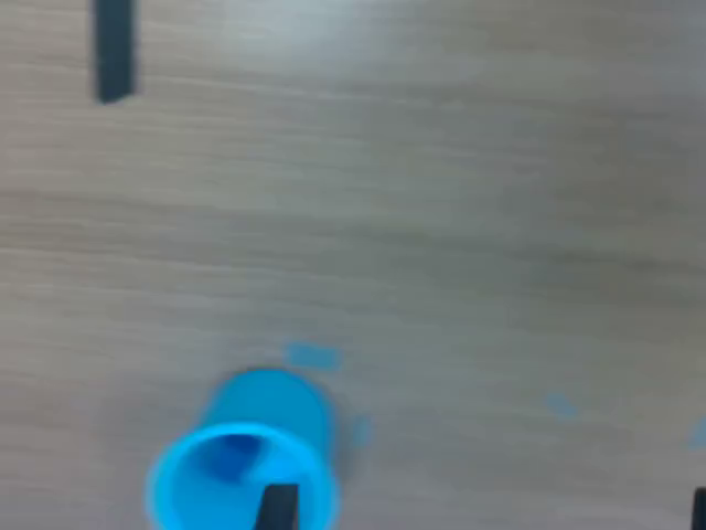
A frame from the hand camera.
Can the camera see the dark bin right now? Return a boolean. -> false
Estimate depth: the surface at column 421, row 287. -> 15.8 in
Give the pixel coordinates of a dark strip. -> column 113, row 49
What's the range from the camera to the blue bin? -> 17.5 in
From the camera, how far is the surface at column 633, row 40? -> 13.4 in
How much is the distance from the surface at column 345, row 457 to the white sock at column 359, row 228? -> white sock not visible
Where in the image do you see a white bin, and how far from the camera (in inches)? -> not in frame
